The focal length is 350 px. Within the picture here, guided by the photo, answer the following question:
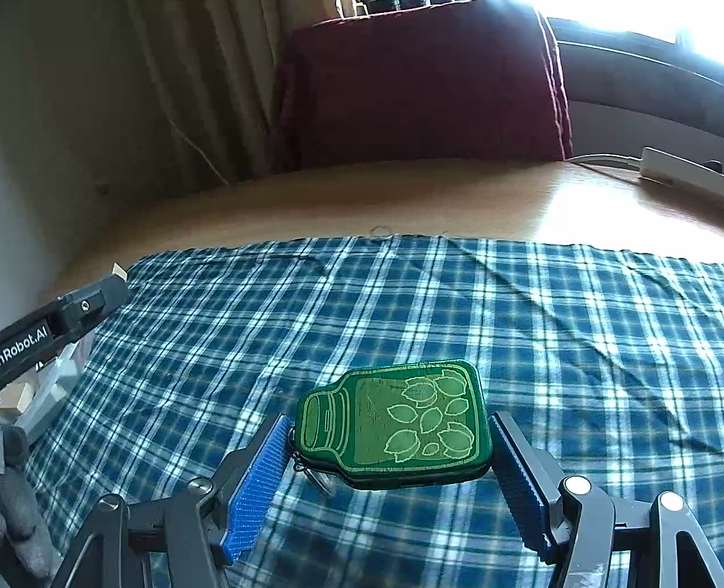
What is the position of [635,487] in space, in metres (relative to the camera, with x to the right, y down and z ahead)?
(0.140, 0.097, 0.114)

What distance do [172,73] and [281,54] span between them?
13.45 inches

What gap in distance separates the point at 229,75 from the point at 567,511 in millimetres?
793

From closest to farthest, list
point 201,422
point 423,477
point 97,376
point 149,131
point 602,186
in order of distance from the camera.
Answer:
point 423,477
point 201,422
point 97,376
point 602,186
point 149,131

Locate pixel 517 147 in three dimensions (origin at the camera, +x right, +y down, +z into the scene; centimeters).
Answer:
(23.7, -23.5, 46.6)

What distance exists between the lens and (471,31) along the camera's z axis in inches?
15.13

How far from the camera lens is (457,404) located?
9.9cm

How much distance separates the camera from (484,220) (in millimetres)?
328

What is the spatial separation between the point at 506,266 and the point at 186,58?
766mm

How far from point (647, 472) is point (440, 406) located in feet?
0.459

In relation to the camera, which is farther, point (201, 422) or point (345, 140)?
point (345, 140)

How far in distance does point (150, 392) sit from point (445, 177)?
42.0 centimetres

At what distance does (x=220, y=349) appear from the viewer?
0.270 m

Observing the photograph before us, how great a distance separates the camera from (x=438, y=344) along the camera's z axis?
0.734 feet

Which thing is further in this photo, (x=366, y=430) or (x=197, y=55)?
(x=197, y=55)

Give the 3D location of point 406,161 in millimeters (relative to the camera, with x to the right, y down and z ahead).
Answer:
(67, -211, 515)

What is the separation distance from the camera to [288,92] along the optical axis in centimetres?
52.4

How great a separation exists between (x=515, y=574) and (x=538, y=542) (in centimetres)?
8.5

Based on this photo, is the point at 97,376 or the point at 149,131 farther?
the point at 149,131

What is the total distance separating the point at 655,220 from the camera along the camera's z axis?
0.892ft

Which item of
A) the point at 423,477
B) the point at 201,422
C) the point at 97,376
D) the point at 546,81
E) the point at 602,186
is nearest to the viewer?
the point at 423,477

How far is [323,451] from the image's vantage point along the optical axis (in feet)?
0.317

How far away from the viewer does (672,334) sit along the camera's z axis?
174 mm
